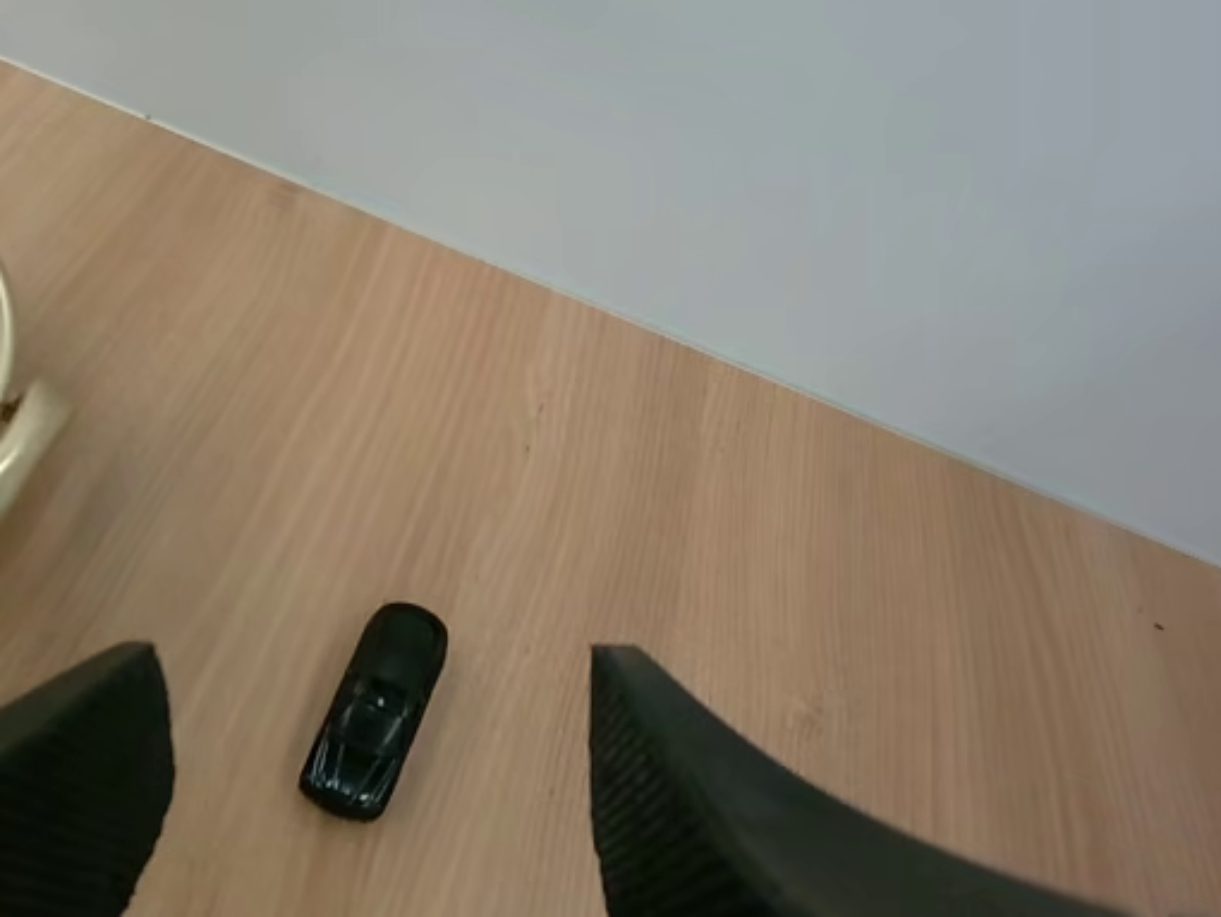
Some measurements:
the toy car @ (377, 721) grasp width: 2.7 cm
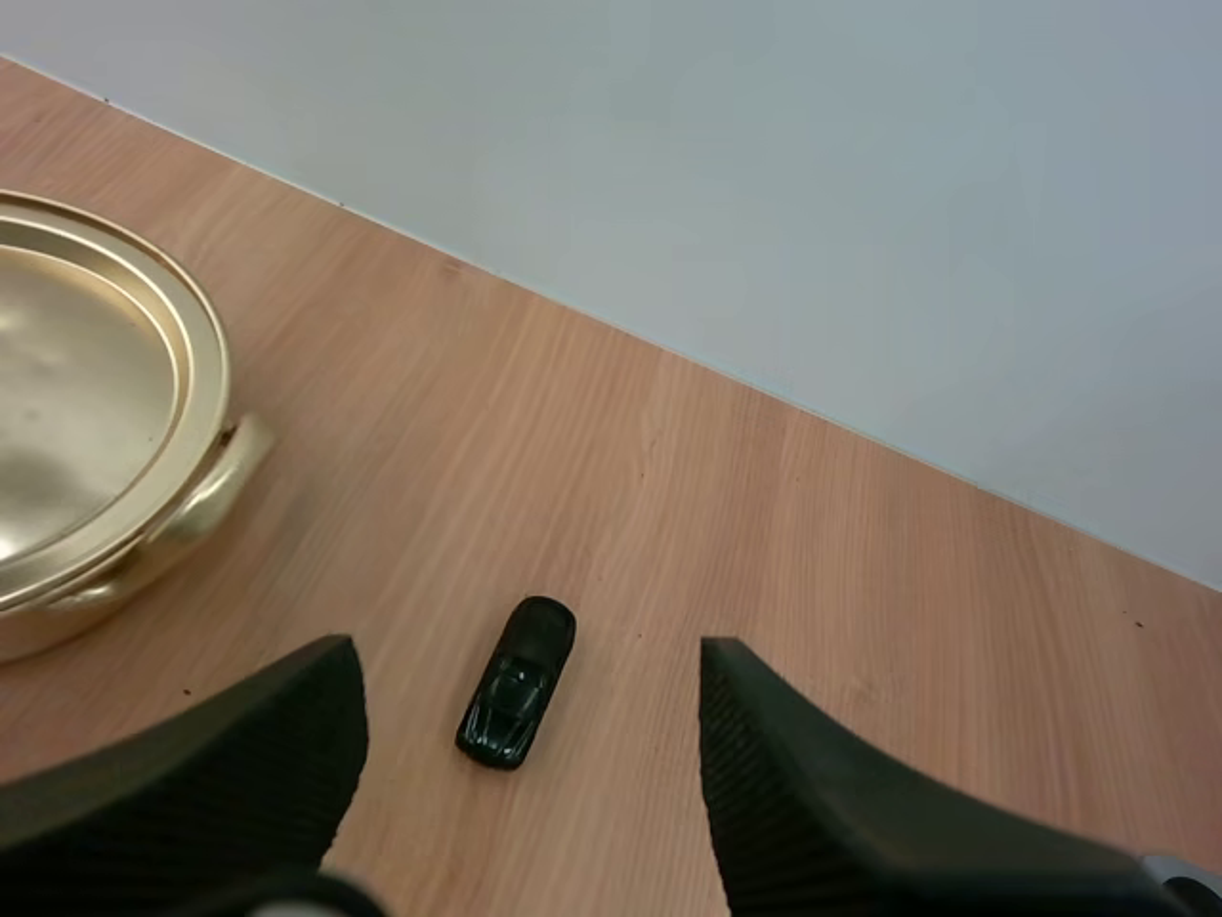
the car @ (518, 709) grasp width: 2.7 cm
